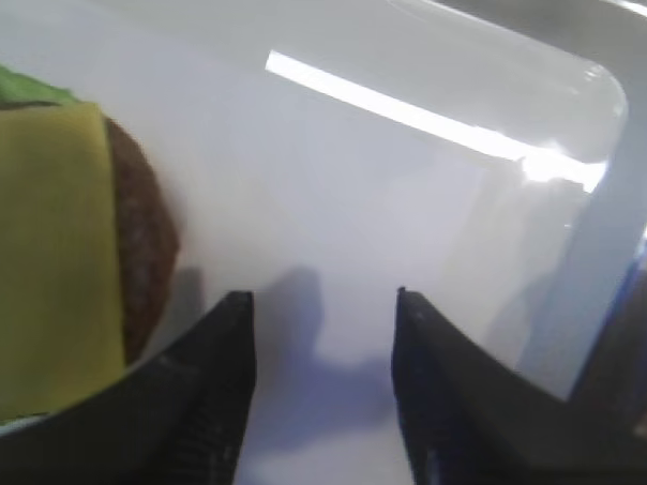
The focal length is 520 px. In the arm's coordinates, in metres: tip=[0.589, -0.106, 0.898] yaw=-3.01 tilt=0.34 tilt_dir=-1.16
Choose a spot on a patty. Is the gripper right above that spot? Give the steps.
Patty: pixel (147, 235)
Spot straight below the gripper: (342, 308)
Offset right in the image ≈ -0.050 m
Offset up in the image ≈ 0.028 m
Image right, in the arm's axes = (cos(yaw), sin(yaw)) = (cos(-3.01), sin(-3.01)) = (-0.991, -0.131)
Image up, in the arm's axes = (-sin(yaw), cos(yaw)) = (0.131, -0.991)
Move = offset right · image right + offset up · image up = -0.050 · (-0.991, -0.131) + 0.028 · (0.131, -0.991) = (0.053, -0.021) m
Target = tip + move = (0.589, -0.106) + (0.053, -0.021) = (0.642, -0.127) m
Distance to move = √(0.053² + (-0.021)²) = 0.057 m
Lined up (within 0.02 m)? 0.057 ≥ 0.02, so no
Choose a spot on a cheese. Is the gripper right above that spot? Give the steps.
Cheese: pixel (51, 322)
Spot straight below the gripper: (342, 308)
Offset right in the image ≈ -0.073 m
Offset up in the image ≈ 0.006 m (as if seen from straight overhead; perspective puts the point's pixel below the landing spot)
Image right, in the arm's axes = (cos(yaw), sin(yaw)) = (cos(-3.01), sin(-3.01)) = (-0.991, -0.131)
Image up, in the arm's axes = (-sin(yaw), cos(yaw)) = (0.131, -0.991)
Move = offset right · image right + offset up · image up = -0.073 · (-0.991, -0.131) + 0.006 · (0.131, -0.991) = (0.073, 0.004) m
Target = tip + move = (0.589, -0.106) + (0.073, 0.004) = (0.662, -0.102) m
Distance to move = √(0.073² + 0.004²) = 0.073 m
Lined up (within 0.02 m)? 0.073 ≥ 0.02, so no
